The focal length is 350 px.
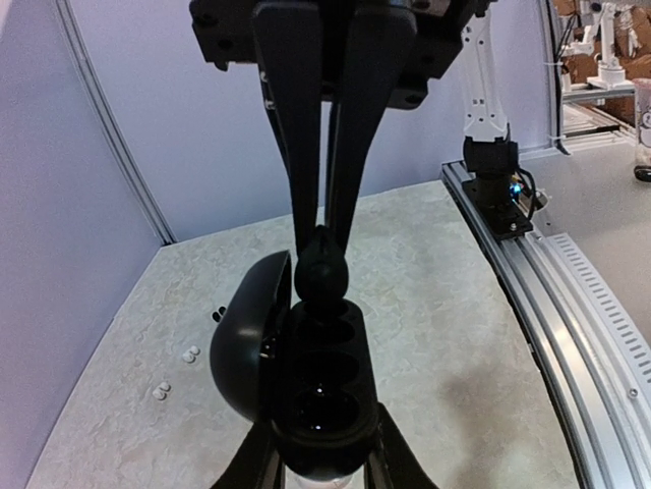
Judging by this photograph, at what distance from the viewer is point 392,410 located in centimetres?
32.4

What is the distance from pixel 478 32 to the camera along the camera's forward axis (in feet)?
1.126

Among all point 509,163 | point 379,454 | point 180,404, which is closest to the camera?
point 379,454

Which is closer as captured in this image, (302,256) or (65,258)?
(302,256)

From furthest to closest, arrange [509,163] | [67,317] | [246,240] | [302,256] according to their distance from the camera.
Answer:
[246,240] > [67,317] > [509,163] > [302,256]

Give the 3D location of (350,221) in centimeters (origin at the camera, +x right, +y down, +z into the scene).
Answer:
(0.9, -0.6, 10.6)

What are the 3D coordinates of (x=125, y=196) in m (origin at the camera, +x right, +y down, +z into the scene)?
(-0.491, -0.109, 0.763)

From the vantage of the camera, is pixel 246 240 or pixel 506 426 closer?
pixel 506 426

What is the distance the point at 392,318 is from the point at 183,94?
638 millimetres

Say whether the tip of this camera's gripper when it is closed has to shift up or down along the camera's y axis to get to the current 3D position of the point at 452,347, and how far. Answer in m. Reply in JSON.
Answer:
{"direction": "down", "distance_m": 0.070}

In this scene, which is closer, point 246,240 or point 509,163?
point 509,163

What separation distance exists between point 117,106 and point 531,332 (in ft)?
3.073

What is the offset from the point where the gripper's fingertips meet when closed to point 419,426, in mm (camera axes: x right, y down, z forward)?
(95, 130, 206)

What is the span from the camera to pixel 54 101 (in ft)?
1.804

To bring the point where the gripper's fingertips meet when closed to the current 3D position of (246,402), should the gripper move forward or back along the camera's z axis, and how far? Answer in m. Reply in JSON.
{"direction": "back", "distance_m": 0.032}

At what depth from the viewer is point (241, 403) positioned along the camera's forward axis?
2.41 inches

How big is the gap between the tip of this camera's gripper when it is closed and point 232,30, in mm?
130

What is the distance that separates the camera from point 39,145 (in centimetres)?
50.9

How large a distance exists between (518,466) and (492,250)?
1.051ft

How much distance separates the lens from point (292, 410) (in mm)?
68

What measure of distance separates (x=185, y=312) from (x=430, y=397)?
17.05 inches

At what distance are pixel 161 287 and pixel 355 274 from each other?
1.349 ft

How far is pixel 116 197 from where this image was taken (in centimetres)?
73.3

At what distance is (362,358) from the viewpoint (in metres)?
0.086

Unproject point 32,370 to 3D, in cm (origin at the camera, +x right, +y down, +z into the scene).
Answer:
(-49.1, 22.0, 41.3)

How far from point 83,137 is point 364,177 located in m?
0.665

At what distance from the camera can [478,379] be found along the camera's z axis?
31.9 cm
